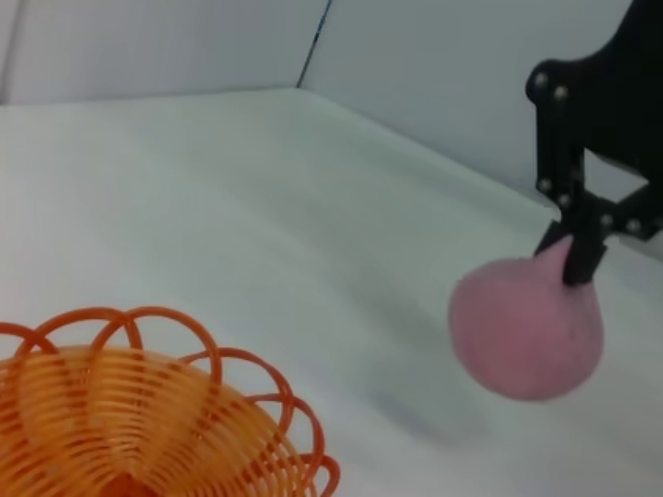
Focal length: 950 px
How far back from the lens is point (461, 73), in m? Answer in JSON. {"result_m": 0.869}
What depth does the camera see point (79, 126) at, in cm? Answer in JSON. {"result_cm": 61.0}
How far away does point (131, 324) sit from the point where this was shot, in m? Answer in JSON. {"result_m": 0.332}
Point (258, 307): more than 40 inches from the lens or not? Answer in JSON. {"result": false}
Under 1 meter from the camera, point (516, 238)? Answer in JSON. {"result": true}
